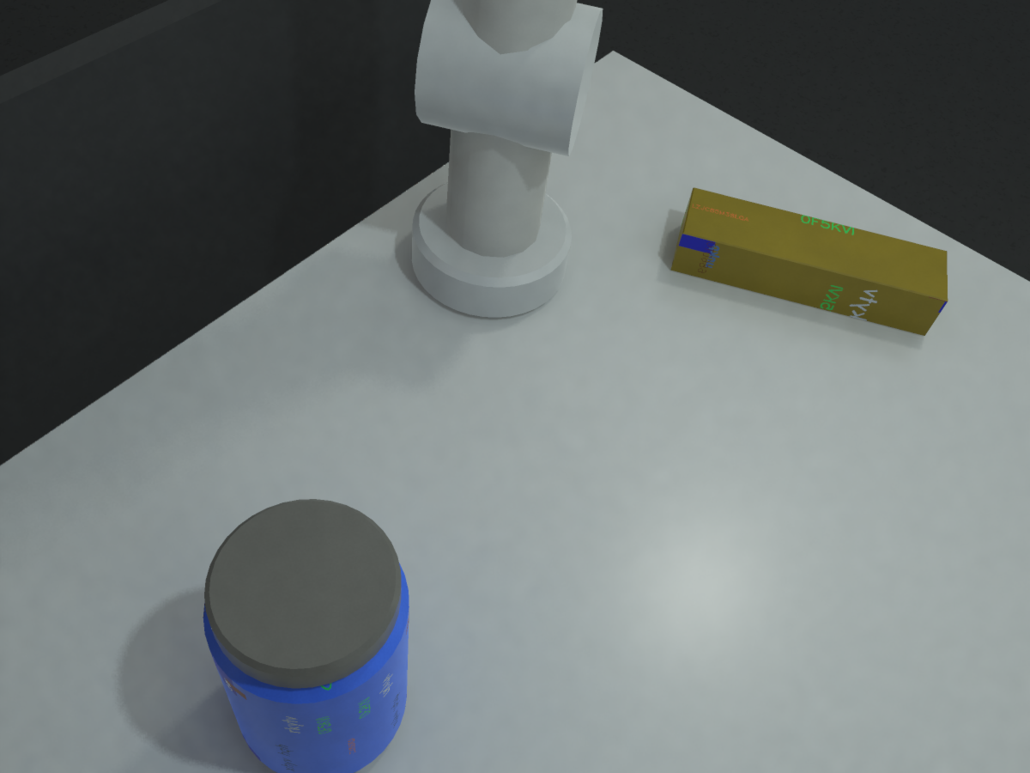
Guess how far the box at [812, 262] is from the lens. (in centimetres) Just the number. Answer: 61.1
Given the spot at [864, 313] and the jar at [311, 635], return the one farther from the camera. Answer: spot at [864, 313]
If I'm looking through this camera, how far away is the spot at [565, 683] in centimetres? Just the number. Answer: 46.7
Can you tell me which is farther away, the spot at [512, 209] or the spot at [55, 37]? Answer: spot at [55, 37]
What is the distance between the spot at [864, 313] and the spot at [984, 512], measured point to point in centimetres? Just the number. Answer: 14.6
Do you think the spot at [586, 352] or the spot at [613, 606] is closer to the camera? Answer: spot at [613, 606]
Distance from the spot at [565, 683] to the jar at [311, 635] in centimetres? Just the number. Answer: 16.8
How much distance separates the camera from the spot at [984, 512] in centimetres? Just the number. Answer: 55.1
